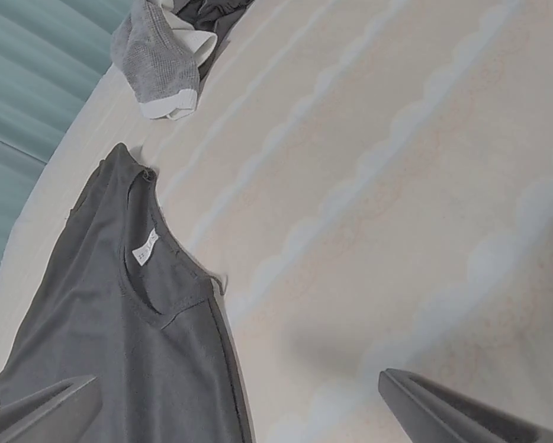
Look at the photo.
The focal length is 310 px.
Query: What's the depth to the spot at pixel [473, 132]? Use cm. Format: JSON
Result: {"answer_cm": 13}
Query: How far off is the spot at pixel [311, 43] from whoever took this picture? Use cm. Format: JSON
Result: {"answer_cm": 24}
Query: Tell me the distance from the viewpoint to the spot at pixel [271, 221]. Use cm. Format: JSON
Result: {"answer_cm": 19}
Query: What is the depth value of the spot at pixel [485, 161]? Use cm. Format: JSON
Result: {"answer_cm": 12}
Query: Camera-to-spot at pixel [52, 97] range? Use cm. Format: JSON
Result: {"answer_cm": 122}
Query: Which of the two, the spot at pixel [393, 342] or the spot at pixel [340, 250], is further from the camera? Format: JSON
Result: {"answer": "spot at pixel [340, 250]"}
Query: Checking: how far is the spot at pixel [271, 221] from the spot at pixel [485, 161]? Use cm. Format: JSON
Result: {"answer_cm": 12}
